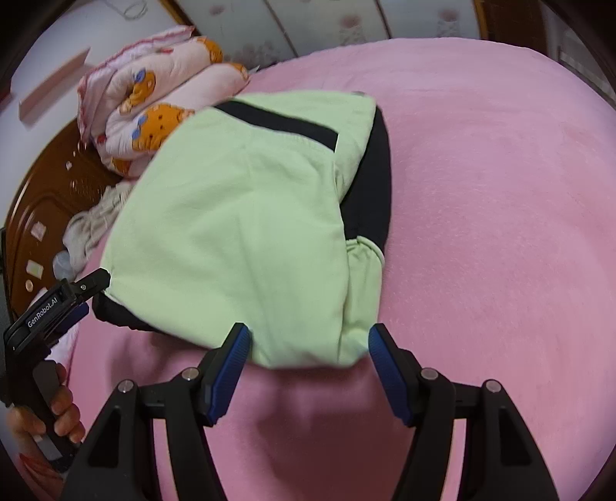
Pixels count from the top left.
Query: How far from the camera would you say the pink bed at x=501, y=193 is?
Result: About 0.171 meters.
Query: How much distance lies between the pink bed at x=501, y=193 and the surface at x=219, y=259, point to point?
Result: Just about 0.258 meters.
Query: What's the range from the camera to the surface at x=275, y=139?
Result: It's 0.178 meters away.
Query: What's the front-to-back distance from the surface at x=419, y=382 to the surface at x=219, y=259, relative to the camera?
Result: Roughly 0.065 meters farther from the camera.
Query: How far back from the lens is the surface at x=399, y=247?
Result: The surface at x=399, y=247 sits about 0.190 meters away.
